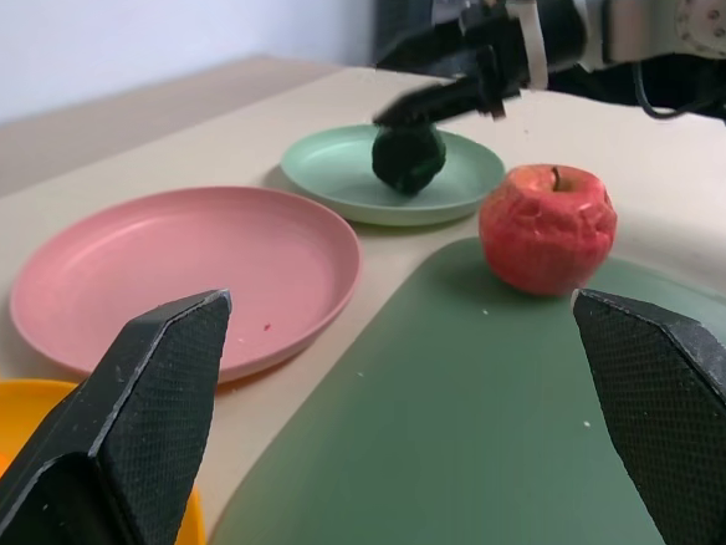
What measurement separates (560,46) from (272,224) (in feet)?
0.71

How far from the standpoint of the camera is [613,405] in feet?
0.29

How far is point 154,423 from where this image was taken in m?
0.07

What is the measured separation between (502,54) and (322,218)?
0.508ft

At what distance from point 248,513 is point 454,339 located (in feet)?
0.44

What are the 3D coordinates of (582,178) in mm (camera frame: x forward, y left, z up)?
(282, -127, 54)

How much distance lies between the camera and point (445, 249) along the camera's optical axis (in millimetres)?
342

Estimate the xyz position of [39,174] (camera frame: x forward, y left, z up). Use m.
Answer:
(0.428, 0.290, 0.088)

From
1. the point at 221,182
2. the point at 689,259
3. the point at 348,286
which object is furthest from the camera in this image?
the point at 221,182

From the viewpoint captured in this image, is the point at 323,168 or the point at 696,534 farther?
the point at 323,168

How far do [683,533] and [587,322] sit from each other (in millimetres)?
36

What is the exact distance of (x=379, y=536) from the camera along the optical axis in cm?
17.5

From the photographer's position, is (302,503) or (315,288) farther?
(315,288)

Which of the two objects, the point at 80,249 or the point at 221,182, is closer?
the point at 80,249

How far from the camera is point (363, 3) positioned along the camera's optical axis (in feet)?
3.58

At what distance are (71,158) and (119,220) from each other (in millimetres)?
182

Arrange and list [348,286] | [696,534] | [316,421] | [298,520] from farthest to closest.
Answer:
1. [348,286]
2. [316,421]
3. [298,520]
4. [696,534]

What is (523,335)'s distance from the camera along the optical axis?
0.868 ft

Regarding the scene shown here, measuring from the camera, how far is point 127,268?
305mm

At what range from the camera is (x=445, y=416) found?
22.1cm

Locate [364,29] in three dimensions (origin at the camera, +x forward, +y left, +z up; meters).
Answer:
(1.132, -0.005, 0.572)

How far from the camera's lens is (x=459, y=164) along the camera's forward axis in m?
0.45

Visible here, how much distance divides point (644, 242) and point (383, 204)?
19.5 cm
